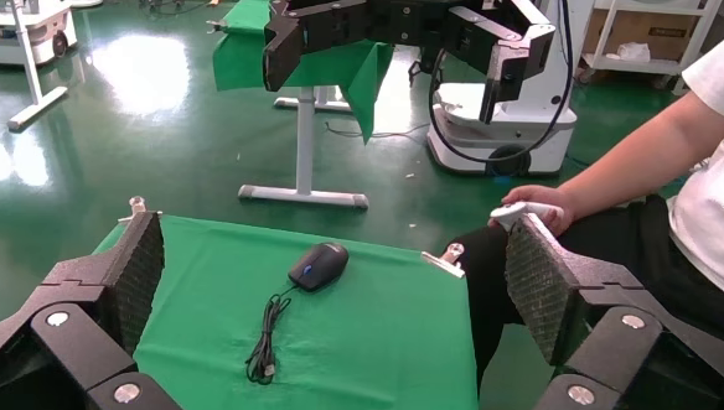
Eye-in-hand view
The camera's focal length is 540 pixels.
Work out how far pixel 410,212 is from the camera's viewpoint. Roughly is fine. Answer: 8 feet.
Between pixel 39,216 and pixel 410,212, how far is it? Roughly is fine. Answer: 5 feet.
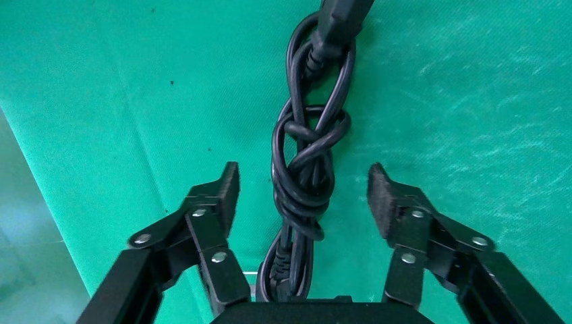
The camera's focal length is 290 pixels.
Work out how far pixel 96,212 is from the camera's viewpoint. Roughly is fine. Answer: 1 foot.
Between pixel 399,55 and pixel 96,212, how far is it? Roughly is fine. Answer: 1 foot.
